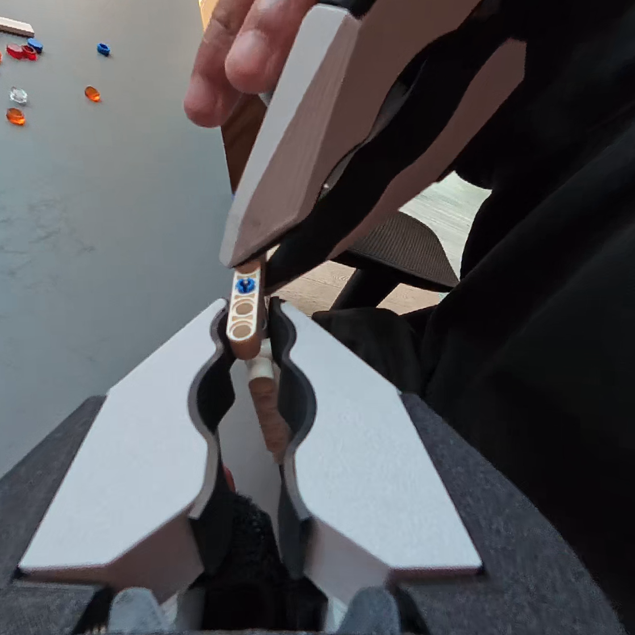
(1) Give the 3D distance separating point (326, 276) and point (38, 57). In cm, please. Roughly is fine. Leave out the unit.
Solution: 136
(2) What is the distance between the camera and point (358, 489) in cm? Roughly is fine. Leave out the unit.
Solution: 7
(3) I need to know which is nearer the camera, point (326, 276) or point (38, 57).
Solution: point (38, 57)
(4) Estimate the camera's range to point (435, 444). In cm, please. Roughly is fine. Leave out the unit.
Solution: 9
(5) 28 cm — is point (327, 313) closer than that to the camera?
Solution: Nope.
